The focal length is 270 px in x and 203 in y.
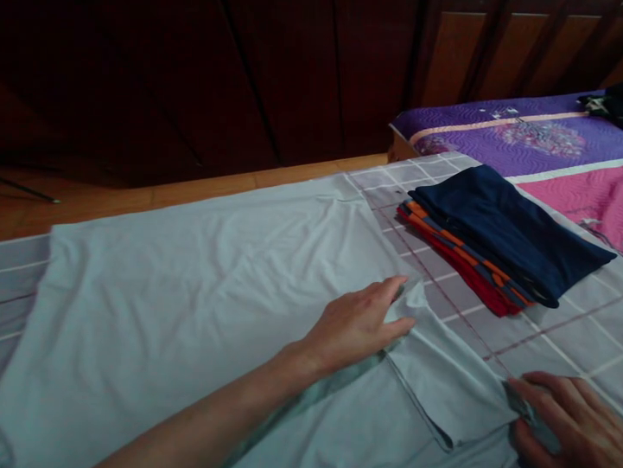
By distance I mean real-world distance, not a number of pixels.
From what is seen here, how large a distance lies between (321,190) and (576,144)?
102.5 centimetres

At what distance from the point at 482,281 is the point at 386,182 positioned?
28.2 centimetres

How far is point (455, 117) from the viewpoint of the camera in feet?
3.025

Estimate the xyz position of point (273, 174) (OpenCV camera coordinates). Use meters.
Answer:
(-0.209, -0.465, 1.666)

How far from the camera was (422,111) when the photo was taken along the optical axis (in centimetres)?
98.0

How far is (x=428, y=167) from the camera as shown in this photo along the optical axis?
0.499 meters

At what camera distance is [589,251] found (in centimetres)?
28.8

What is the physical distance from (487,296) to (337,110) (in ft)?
4.618

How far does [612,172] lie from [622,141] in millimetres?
310

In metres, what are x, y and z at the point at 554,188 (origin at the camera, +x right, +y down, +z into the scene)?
(0.715, -0.177, 0.640)

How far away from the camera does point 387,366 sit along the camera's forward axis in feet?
0.949

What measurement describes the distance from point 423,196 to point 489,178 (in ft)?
0.414

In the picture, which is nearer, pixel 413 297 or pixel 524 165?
pixel 413 297

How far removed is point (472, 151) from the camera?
0.775m

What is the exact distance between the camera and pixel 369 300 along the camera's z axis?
27.0cm

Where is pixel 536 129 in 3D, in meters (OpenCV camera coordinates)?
(0.857, -0.535, 0.821)

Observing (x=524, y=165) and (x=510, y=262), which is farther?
(x=524, y=165)

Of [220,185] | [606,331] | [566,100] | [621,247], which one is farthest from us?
[220,185]

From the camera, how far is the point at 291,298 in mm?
365

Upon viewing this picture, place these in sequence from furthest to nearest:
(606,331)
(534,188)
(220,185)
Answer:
(220,185) > (534,188) > (606,331)

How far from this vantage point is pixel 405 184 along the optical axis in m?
0.474

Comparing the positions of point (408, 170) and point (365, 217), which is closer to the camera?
point (365, 217)

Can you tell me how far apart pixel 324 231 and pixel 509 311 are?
0.289 metres
